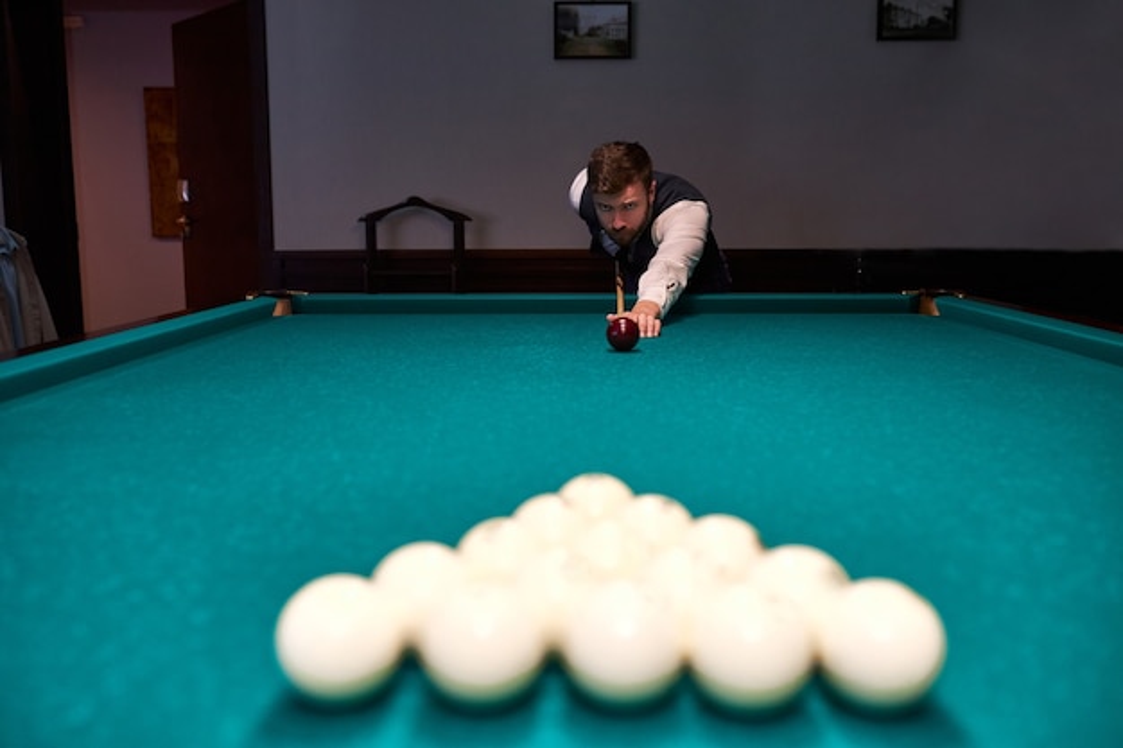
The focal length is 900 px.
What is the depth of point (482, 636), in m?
0.56
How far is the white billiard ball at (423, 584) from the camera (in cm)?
64.2
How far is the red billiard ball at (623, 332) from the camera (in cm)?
196.4
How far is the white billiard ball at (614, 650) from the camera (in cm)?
55.5
